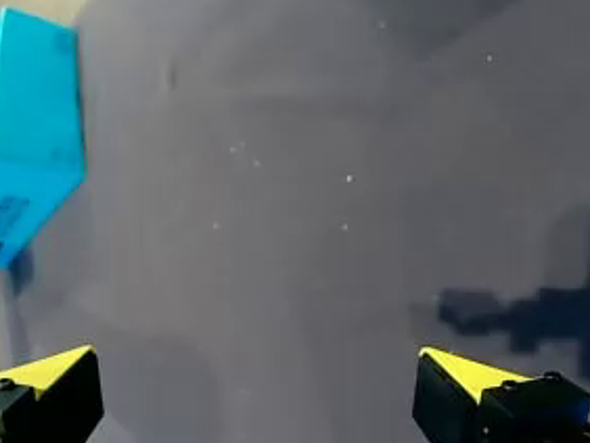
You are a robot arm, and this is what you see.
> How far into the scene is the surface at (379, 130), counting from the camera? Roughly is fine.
The scene depth at the surface at (379, 130) is 308 mm.
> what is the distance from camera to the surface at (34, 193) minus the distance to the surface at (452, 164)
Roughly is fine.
Subtracting the depth of the surface at (452, 164) from that of the surface at (34, 193) gives 258 mm.
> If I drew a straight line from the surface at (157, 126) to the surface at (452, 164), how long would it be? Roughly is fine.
The straight-line distance between the surface at (157, 126) and the surface at (452, 164) is 320 mm.
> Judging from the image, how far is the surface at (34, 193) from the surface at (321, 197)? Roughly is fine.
From the surface at (34, 193) to the surface at (321, 197) it is 430 mm.
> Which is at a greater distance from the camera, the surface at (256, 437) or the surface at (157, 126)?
Seen from the camera, of the surface at (256, 437) and the surface at (157, 126) the further one is the surface at (157, 126).
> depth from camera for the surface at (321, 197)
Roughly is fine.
From the lens, the surface at (321, 197) is about 331 mm away.
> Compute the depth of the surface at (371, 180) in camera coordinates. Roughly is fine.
The distance between the lens and the surface at (371, 180) is 308 mm.
